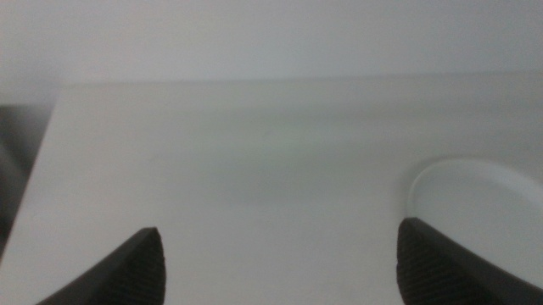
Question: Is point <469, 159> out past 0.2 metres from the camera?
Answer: Yes.

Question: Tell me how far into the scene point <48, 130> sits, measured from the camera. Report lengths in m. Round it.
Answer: It's 0.51 metres away.

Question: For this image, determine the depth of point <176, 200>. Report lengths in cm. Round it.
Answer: It's roughly 45 centimetres from the lens.

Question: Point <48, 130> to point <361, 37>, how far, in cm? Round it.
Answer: I'd say 46 centimetres.

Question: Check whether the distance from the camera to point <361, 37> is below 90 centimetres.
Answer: Yes.

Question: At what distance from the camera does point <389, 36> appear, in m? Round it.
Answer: 0.58 metres from the camera.

